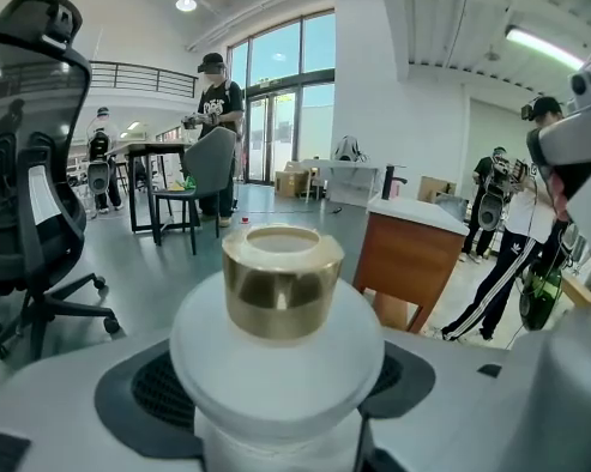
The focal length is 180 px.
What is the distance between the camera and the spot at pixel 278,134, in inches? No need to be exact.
The spot at pixel 278,134 sits 150 in from the camera.
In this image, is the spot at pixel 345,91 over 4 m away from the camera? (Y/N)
N
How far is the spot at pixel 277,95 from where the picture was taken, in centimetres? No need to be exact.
The spot at pixel 277,95 appears at a camera distance of 349 cm.
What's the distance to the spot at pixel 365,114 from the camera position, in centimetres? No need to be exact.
In camera coordinates, the spot at pixel 365,114 has a depth of 267 cm.
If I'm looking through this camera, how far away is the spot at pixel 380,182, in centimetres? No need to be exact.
The estimated depth of the spot at pixel 380,182 from the camera is 256 cm.
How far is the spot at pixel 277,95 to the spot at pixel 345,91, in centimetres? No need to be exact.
The estimated distance from the spot at pixel 345,91 to the spot at pixel 277,95 is 169 cm.
